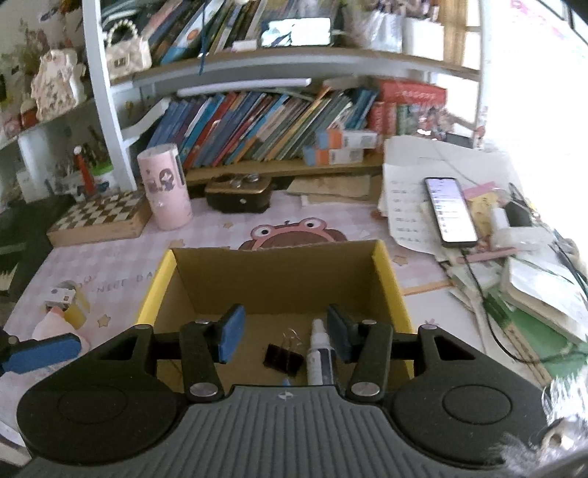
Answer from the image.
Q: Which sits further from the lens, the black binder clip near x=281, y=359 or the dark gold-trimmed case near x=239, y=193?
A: dark gold-trimmed case
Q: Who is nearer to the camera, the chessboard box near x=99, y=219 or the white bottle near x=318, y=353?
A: white bottle
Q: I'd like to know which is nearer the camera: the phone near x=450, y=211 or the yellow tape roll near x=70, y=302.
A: yellow tape roll
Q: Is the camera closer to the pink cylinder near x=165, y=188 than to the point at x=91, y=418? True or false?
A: False
